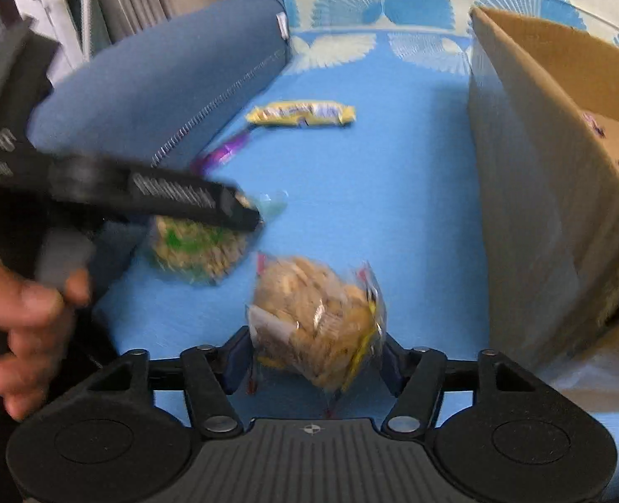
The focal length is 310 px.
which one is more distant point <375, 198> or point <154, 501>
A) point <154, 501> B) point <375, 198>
B) point <375, 198>
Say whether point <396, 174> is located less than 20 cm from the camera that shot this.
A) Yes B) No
B) No
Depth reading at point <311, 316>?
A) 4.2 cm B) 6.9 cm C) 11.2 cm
C) 11.2 cm
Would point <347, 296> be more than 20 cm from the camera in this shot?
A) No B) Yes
A) No
